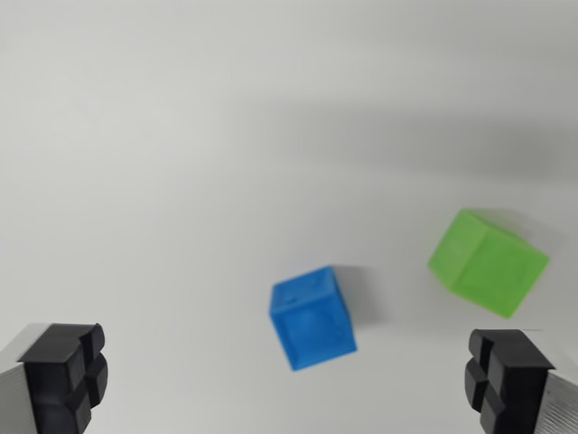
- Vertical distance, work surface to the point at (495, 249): 5 cm
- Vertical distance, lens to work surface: 37 cm
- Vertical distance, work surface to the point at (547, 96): 0 cm
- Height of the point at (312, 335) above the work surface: 5 cm
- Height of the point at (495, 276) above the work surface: 5 cm
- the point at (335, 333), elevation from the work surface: 5 cm
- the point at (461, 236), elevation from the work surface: 3 cm
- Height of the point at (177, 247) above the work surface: 0 cm
